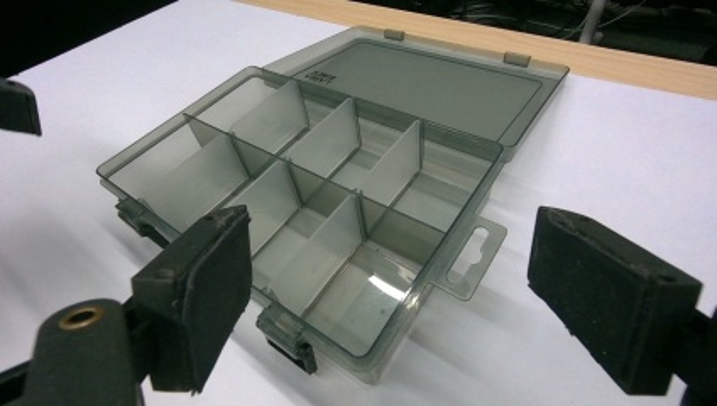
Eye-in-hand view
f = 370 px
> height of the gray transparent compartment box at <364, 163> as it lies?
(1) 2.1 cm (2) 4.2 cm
2
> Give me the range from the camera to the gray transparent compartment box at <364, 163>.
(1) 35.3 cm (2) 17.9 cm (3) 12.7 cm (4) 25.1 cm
4
